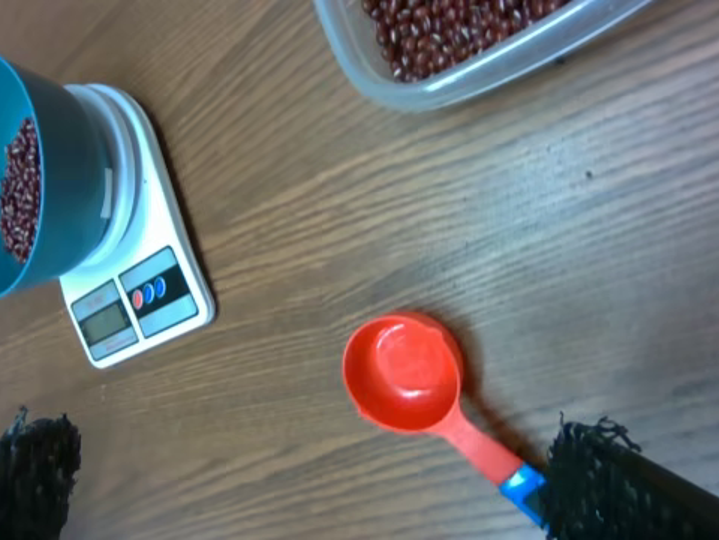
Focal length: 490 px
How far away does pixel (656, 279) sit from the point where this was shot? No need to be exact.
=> Approximately 23 centimetres.
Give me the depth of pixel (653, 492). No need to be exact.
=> 7 centimetres or so.
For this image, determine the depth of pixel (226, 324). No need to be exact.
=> I'd say 35 centimetres.
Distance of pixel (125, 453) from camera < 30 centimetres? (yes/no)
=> No.
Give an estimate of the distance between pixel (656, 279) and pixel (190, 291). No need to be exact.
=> Around 28 centimetres, point to point.
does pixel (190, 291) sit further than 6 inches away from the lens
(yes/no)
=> Yes.
